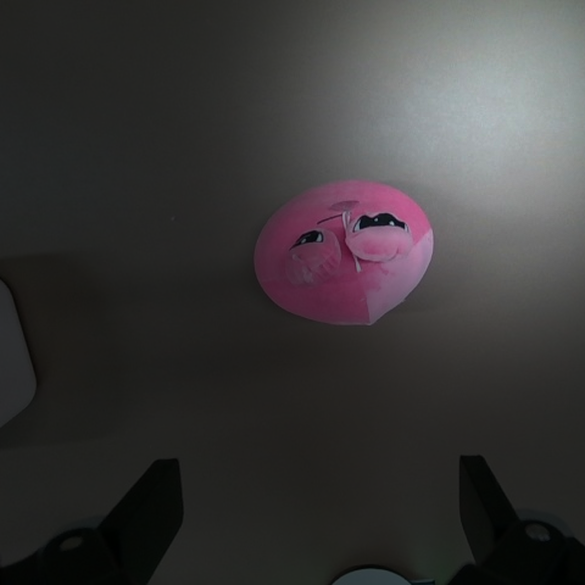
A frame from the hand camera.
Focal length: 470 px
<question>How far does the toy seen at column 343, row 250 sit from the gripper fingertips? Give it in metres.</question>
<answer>approximately 0.267 metres</answer>
